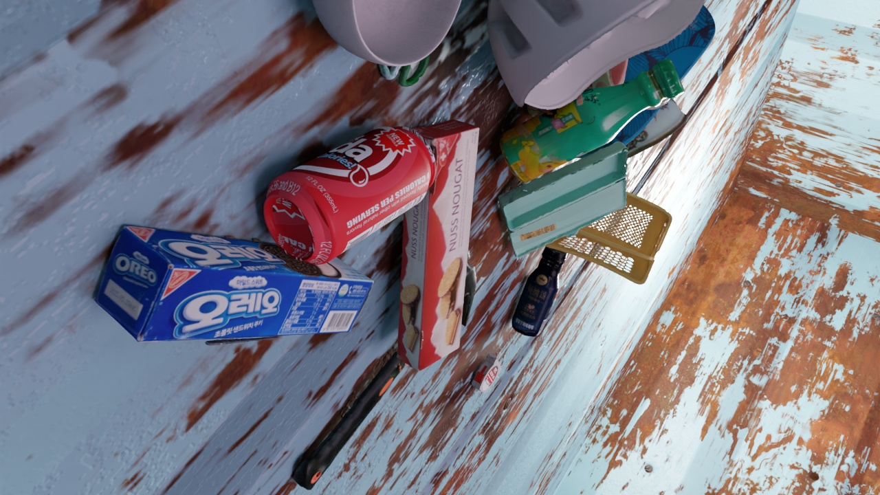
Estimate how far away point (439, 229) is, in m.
0.658
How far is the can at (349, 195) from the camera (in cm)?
51.6
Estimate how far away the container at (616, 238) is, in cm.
101.1
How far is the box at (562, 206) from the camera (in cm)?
89.2
